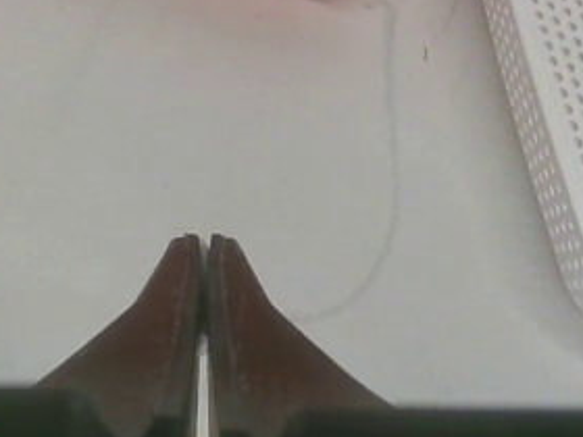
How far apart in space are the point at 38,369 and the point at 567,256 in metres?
0.323

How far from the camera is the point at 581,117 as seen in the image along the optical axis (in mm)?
567

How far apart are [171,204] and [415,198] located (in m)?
0.158

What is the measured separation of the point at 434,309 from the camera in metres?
0.519

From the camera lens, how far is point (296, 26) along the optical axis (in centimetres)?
56.1

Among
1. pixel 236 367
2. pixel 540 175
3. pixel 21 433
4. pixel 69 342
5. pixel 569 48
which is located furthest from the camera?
pixel 569 48

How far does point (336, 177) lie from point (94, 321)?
179 mm

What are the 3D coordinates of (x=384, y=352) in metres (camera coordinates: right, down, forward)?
(0.057, 0.080, 0.507)

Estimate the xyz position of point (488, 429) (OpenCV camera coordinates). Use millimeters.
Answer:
(8, 8, 34)

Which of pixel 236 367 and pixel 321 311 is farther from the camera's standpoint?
pixel 321 311

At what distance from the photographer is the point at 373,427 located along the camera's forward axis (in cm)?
3.4

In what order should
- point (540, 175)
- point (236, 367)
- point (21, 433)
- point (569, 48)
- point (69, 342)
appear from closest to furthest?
1. point (21, 433)
2. point (236, 367)
3. point (69, 342)
4. point (540, 175)
5. point (569, 48)

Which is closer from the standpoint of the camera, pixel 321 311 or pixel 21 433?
pixel 21 433

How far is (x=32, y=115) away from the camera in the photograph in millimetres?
515

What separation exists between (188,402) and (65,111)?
46.5 centimetres

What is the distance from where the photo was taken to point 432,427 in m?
0.034

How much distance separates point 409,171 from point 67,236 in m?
0.225

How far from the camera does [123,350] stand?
9.1 cm

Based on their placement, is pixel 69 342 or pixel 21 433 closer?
pixel 21 433

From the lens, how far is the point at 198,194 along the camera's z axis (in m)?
0.518

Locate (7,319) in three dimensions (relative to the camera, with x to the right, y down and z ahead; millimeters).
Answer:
(-170, 60, 480)

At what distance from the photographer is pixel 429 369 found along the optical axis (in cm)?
50.9

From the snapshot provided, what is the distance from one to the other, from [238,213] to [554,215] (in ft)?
0.633
